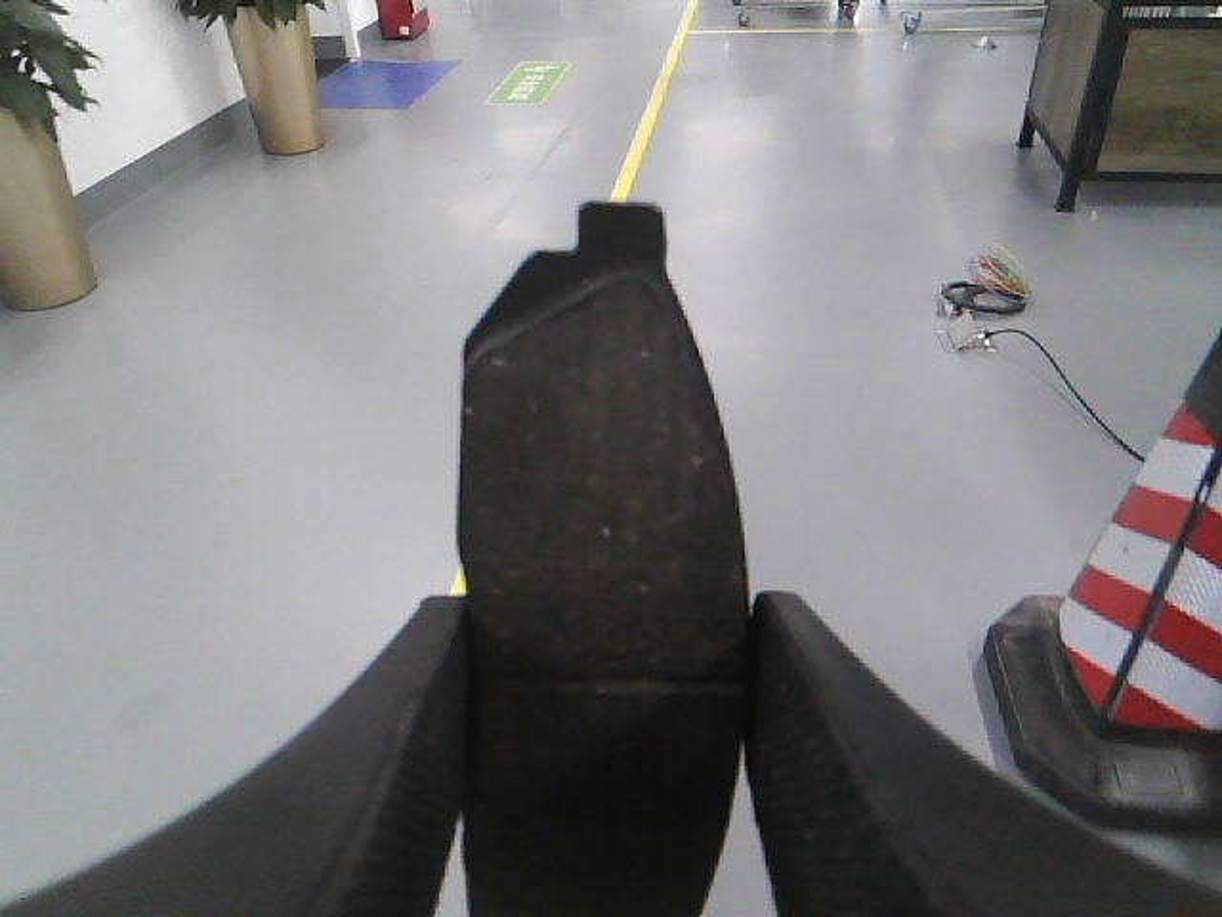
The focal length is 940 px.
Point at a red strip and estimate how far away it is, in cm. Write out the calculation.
Position in the image: (1138, 707)
Endpoints: (1120, 702), (1200, 729)
Span in pixels = √((1200 − 1120)² + (729 − 702)²) = 84 px
Real span ≈ 10.9 cm
Distance from the camera = focal length × real span / span in pixels = 940 × 10.9 / 84 = 122.0 cm
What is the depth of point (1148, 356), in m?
2.174
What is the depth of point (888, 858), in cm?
7.1
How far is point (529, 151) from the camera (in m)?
3.546
